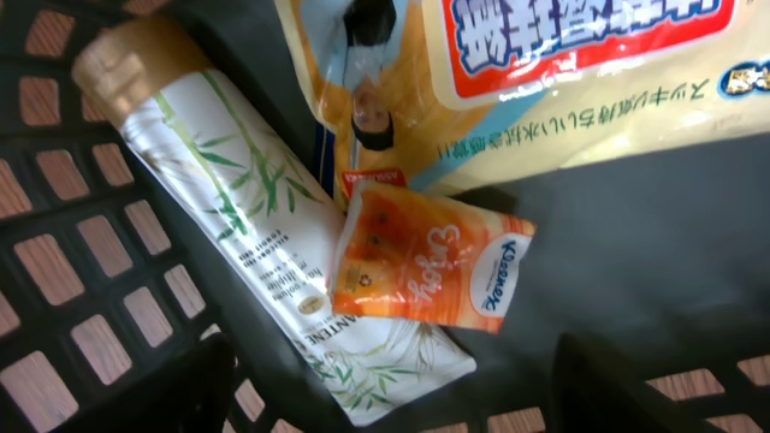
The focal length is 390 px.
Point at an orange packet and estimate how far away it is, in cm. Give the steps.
Position in the image: (431, 251)
Edge pixels: (417, 321), (445, 197)
Apparent size = √((445 − 417)² + (321 − 197)²) = 127 px
True size ≈ 5.0 cm
Depth = focal length × true size ÷ apparent size = 390 × 5.0 ÷ 127 = 15.4 cm
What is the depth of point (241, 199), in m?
0.155
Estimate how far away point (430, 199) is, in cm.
15.0
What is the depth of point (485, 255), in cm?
15.3
